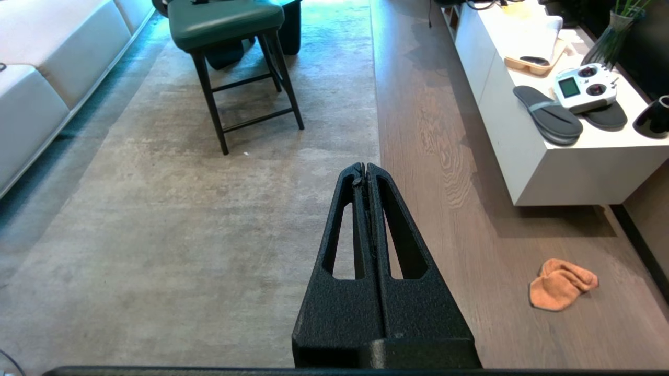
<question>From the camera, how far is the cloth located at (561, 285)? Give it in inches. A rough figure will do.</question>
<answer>The cloth located at (561, 285) sits about 44 in away.</answer>
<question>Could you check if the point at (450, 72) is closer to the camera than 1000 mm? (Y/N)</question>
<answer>N</answer>
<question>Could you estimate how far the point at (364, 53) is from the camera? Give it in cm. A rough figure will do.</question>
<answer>That's 213 cm.</answer>
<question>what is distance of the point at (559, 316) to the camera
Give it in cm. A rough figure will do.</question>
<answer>It's about 109 cm away.</answer>
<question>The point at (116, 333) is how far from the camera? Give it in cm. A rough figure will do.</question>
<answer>It's roughly 116 cm from the lens.</answer>
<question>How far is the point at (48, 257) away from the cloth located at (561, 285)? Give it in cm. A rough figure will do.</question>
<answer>Roughly 194 cm in a straight line.</answer>
